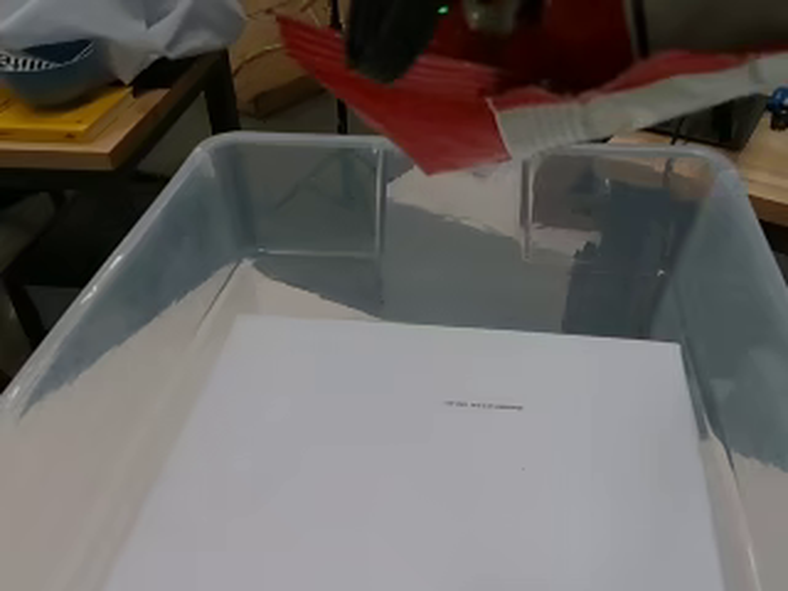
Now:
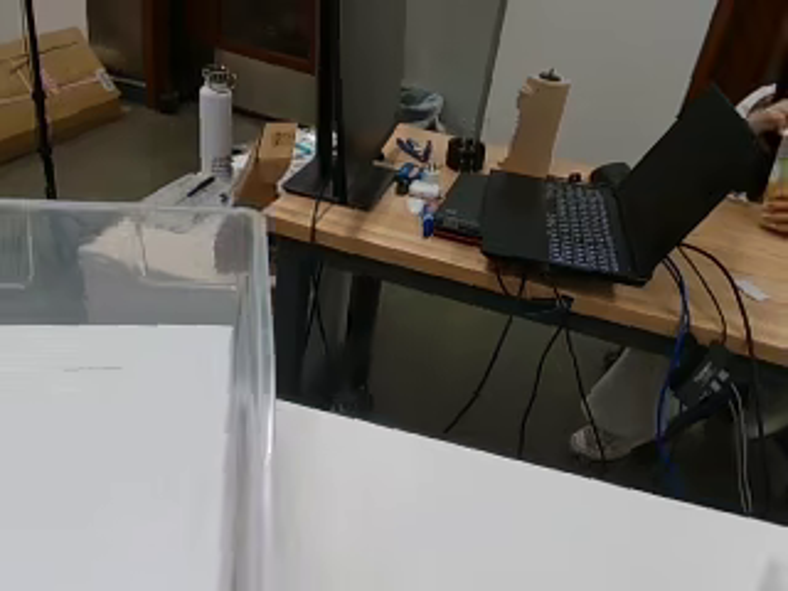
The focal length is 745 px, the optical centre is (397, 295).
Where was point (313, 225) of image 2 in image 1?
[666, 170]
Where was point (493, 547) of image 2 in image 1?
out of view
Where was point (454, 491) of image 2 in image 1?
out of view
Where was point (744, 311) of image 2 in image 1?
out of view
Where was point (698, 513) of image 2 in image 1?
out of view
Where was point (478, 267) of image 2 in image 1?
out of view
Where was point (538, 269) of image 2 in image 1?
out of view
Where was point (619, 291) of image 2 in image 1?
out of view
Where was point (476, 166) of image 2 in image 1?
out of view
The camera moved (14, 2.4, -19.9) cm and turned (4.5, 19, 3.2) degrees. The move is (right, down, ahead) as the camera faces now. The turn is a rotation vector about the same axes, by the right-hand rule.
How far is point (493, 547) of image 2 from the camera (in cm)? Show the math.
Same point in image 1: out of view, so can't triangulate
Depth by eye: about 62.5 cm
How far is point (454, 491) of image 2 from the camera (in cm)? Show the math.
Same point in image 1: out of view, so can't triangulate
Depth by eye: about 67.0 cm
